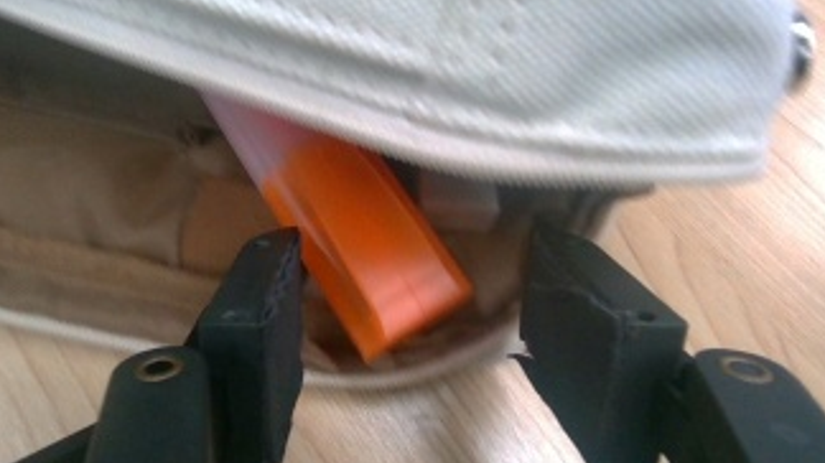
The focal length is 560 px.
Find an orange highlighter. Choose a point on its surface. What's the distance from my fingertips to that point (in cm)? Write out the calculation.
Where the fingertips would meet: pixel (409, 270), depth ~ 11.2 cm
Orange highlighter: pixel (395, 283), depth ~ 8.7 cm
Ahead = object depth - fingertip depth = 8.7 - 11.2 = -2.5 cm
Right of the fingertips ~ -0.4 cm
Down from the fingertips ~ 0.1 cm
Distance = sqrt(ahead**2 + right**2 + down**2) = sqrt((-2.5)**2 + (-0.4)**2 + 0.1**2) = 2.5 cm
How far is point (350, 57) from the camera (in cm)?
6.7
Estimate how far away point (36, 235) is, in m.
0.122
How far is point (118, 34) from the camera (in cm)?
7.4
